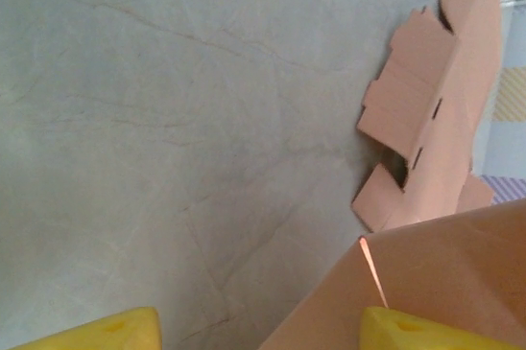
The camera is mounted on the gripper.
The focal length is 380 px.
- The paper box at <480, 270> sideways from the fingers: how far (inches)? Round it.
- Close to 2 inches to the right.
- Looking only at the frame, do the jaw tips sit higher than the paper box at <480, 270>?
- No.
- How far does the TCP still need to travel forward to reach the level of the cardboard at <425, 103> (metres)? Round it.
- Close to 0.17 metres.
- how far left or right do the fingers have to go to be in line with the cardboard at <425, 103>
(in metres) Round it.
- 0.11 metres to the right, roughly.
